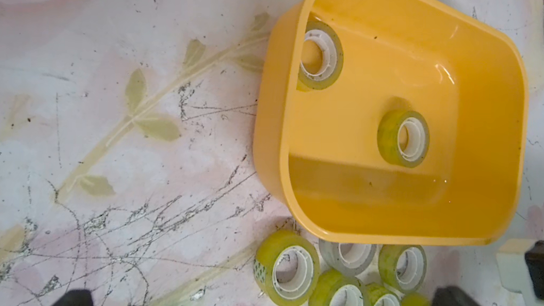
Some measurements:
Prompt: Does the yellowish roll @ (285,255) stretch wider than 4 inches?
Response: no

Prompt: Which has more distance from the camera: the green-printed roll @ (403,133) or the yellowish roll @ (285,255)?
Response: Looks like the green-printed roll.

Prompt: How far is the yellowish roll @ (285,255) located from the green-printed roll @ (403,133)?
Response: ~14.8 centimetres

